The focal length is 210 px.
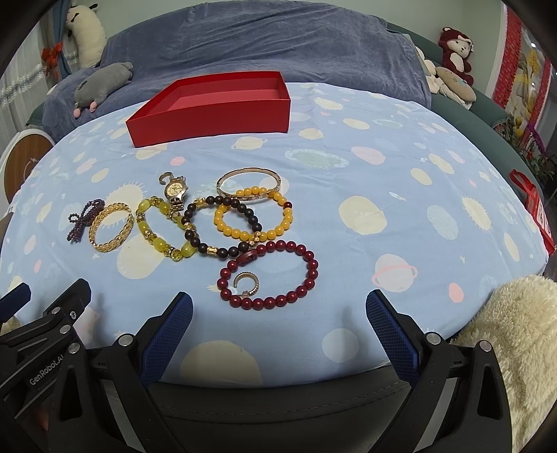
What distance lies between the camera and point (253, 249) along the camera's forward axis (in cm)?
15.6

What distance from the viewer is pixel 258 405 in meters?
0.096

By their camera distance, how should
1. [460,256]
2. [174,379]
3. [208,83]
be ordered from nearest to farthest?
[174,379], [460,256], [208,83]

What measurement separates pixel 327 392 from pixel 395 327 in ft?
0.212

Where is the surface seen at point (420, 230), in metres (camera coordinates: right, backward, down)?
(0.137, -0.179, -0.004)

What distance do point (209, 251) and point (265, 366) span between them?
0.090 m

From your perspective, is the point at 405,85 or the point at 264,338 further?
the point at 405,85

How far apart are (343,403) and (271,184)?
0.194m

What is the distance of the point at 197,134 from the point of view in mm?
265

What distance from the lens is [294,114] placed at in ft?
1.053

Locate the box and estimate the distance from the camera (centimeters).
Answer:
(212, 108), 23.6 centimeters

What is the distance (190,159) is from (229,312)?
191 millimetres

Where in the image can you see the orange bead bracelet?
[254,218]

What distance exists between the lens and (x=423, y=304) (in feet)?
0.439

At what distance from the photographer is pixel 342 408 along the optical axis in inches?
3.70

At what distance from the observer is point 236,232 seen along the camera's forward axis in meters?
0.167

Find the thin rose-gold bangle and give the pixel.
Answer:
(249, 185)

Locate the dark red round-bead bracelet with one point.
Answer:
[270,275]

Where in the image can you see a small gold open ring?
(245,284)

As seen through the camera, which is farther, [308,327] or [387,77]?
[387,77]

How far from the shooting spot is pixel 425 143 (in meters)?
0.306

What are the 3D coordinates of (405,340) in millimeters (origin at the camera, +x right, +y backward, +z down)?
(49, -67, 42)
